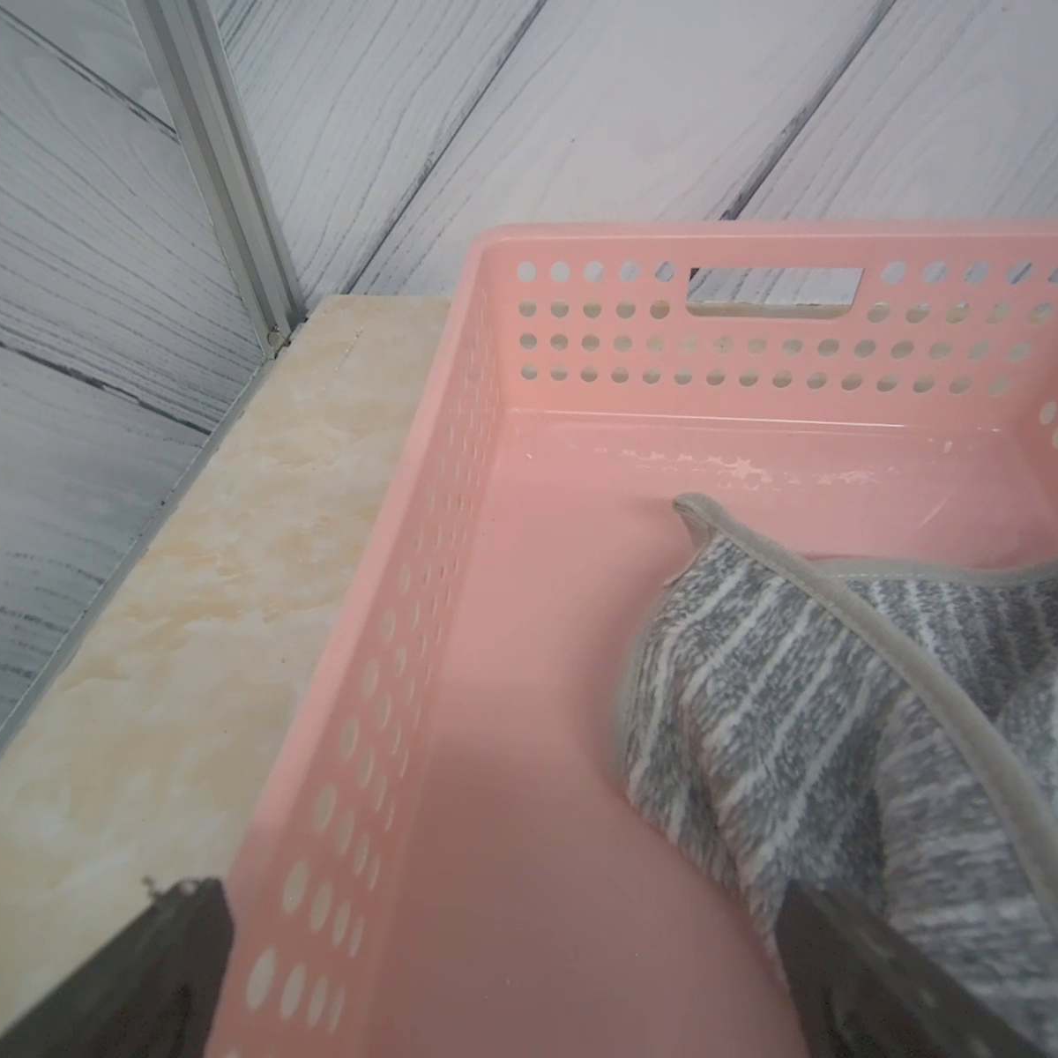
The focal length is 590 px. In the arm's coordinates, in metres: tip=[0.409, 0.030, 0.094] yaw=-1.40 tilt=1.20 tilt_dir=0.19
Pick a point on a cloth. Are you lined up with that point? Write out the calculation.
Cloth: at (910, 733)
Going straight down, the gripper lands at: (496, 972)
Error right in the image: about 0.106 m
Error up in the image: about 0.040 m
Image right, in the arm's axes = (cos(yaw), sin(yaw)) = (cos(-1.40), sin(-1.40)) = (0.170, -0.985)
Image up, in the arm's axes = (-sin(yaw), cos(yaw)) = (0.985, 0.170)
Move = error right * image right + error up * image up = 0.106 * (0.170, -0.985) + 0.040 * (0.985, 0.170) = (0.057, -0.098) m
New position = tip + move = (0.409, 0.030) + (0.057, -0.098) = (0.466, -0.068) m
Distance to move = sqrt(0.057^2 + (-0.098)^2) = 0.113 m
Lined up (within 0.02 m)? 0.113 >= 0.02, so no
